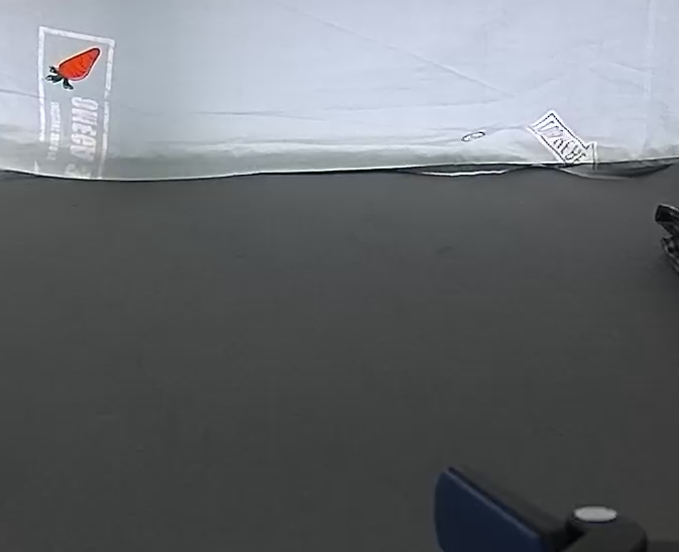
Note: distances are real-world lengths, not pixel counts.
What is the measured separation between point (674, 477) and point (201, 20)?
621mm

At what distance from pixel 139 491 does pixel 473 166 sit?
0.619 m

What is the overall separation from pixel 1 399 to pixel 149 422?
0.125 meters

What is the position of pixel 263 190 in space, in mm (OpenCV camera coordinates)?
(-87, -100, 873)

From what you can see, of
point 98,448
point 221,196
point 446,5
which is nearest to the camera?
point 98,448

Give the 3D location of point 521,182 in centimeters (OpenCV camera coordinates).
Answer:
(23.3, -11.8, 93.4)

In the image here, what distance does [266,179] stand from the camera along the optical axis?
2.933 feet

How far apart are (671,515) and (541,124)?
537 mm

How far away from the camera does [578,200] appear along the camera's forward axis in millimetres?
898

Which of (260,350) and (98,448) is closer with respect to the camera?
(98,448)

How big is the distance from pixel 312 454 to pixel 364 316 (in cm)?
17.6

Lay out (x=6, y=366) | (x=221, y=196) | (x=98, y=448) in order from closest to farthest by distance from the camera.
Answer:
1. (x=98, y=448)
2. (x=6, y=366)
3. (x=221, y=196)

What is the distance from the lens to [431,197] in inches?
34.75

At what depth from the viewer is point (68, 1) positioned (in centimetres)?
72.1

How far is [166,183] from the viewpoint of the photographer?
2.876 ft

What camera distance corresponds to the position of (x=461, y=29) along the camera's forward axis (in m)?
0.794

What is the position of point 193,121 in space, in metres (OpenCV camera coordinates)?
(-0.164, -0.177, 0.834)

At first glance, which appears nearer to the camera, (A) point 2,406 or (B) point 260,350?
(A) point 2,406

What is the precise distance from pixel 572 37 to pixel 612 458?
50.6 centimetres

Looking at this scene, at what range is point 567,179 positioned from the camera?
951 millimetres

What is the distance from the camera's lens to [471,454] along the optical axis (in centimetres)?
54.0

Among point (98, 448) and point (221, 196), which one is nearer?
point (98, 448)

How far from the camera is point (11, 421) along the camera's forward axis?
528 mm
